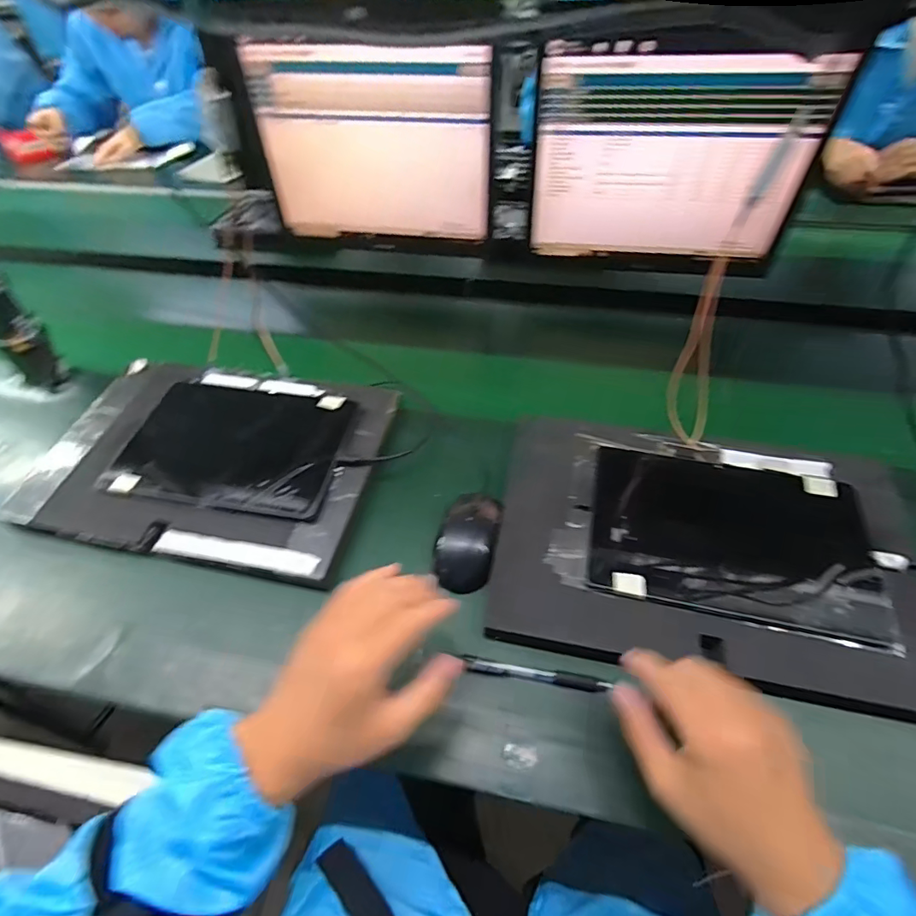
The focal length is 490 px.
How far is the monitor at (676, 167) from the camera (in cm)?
64.5
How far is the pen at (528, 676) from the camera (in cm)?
42.8
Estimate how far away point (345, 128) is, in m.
0.703
